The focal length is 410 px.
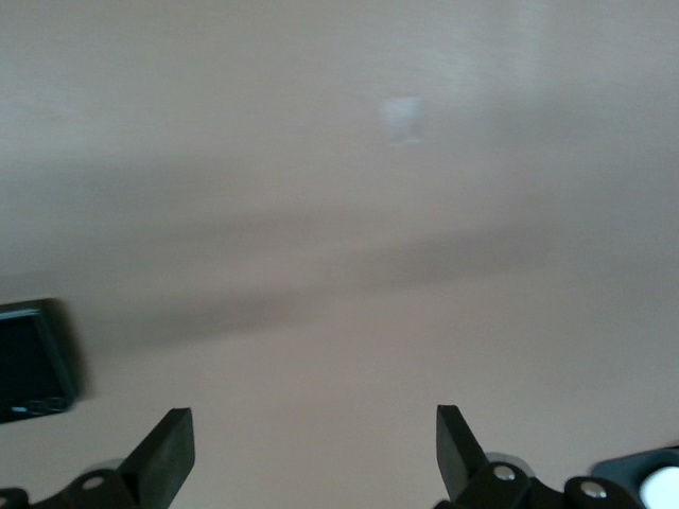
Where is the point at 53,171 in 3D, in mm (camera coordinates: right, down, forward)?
(-183, -56, 257)

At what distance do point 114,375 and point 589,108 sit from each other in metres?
0.403

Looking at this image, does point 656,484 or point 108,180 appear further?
point 656,484

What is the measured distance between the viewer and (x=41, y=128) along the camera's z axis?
0.249m

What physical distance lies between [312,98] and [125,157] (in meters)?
0.125

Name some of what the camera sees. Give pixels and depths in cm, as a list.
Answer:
- black phone (34, 360): 28.0 cm

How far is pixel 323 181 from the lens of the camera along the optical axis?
0.285 meters

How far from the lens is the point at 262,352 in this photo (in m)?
0.318

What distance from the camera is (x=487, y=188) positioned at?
0.304 meters

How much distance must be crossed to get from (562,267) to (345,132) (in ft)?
0.689

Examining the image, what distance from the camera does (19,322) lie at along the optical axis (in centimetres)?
27.0

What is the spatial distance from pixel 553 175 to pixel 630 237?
0.310ft

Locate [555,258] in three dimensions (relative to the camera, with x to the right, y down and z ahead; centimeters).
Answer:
(17.2, -0.1, 33.2)

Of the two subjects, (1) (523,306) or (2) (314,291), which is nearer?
(2) (314,291)

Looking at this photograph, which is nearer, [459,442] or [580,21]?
[459,442]

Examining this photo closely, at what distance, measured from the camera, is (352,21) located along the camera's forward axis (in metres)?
0.256

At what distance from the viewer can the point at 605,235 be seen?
13.08 inches

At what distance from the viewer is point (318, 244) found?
29.8 centimetres
